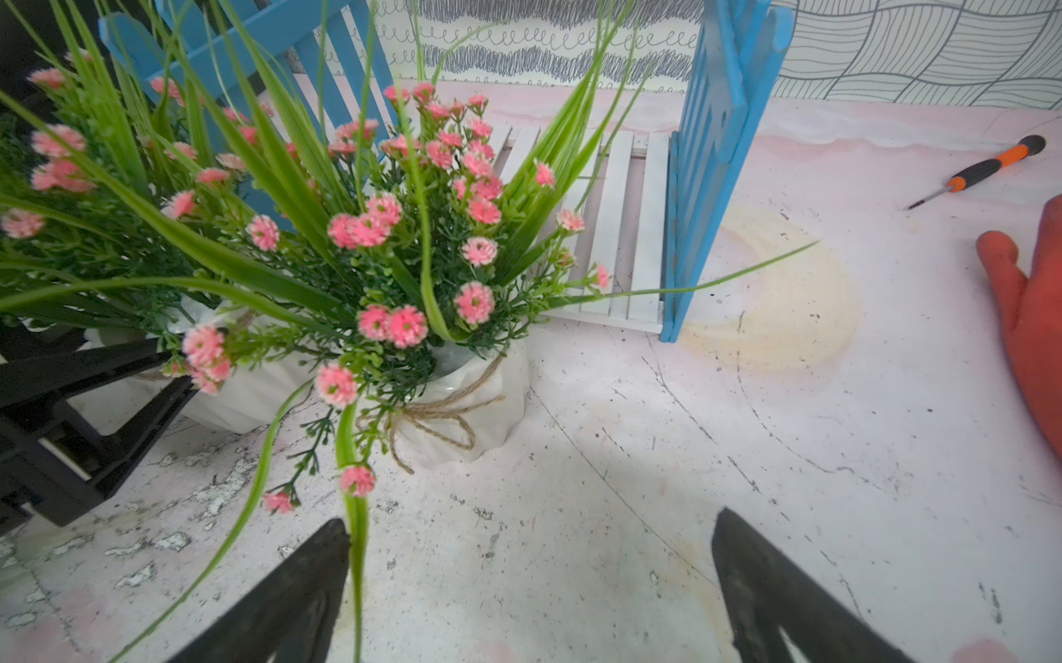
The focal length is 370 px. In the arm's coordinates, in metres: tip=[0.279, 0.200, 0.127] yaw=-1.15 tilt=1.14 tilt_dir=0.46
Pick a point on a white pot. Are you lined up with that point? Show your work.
White pot: pixel (492, 420)
Going straight down, the gripper lands at: (545, 589)
Gap right in the image ≈ -0.025 m
Gap up in the image ≈ 0.066 m
Image right, in the arm's axes = (cos(yaw), sin(yaw)) = (cos(-1.15), sin(-1.15)) = (0.408, -0.913)
Image up, in the arm's axes = (-sin(yaw), cos(yaw)) = (0.913, 0.408)
Move = gap right × image right + gap up × image up = -0.025 × (0.408, -0.913) + 0.066 × (0.913, 0.408) = (0.050, 0.050) m
New position = tip + move = (0.279, 0.200) + (0.050, 0.050) = (0.329, 0.250) m
Length of the move = √(0.050² + 0.050²) = 0.071 m
Lined up (within 0.02 m)? 0.071 ≥ 0.02, so no
